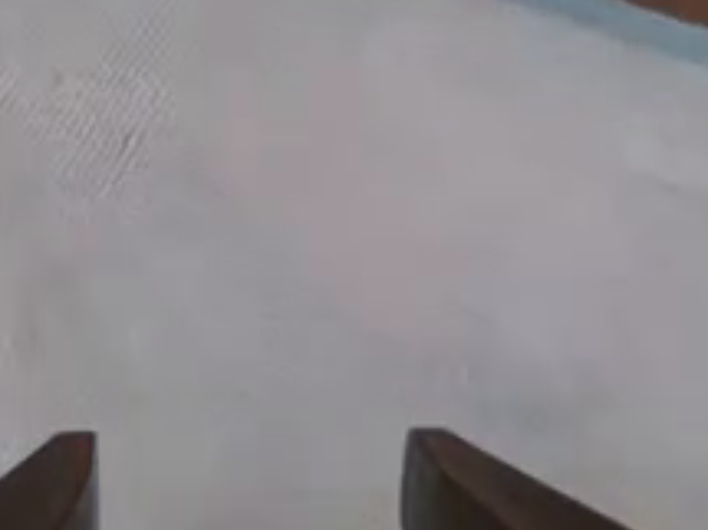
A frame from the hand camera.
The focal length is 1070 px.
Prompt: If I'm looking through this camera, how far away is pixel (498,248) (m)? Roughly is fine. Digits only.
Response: 0.19

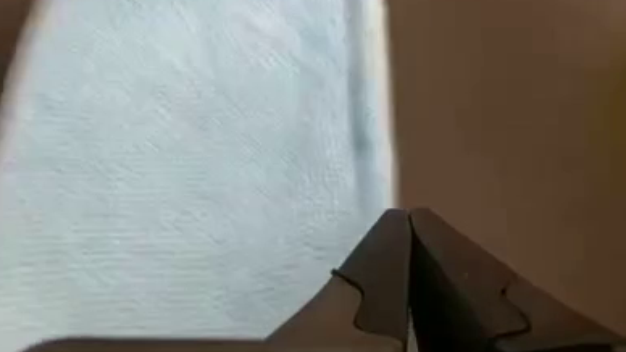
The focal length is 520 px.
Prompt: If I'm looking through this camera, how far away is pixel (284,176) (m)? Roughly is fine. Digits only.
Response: 0.15

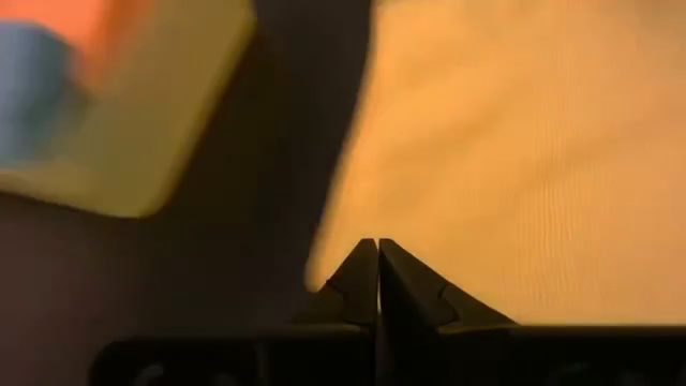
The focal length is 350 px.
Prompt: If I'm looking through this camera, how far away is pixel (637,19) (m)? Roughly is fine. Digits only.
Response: 0.19

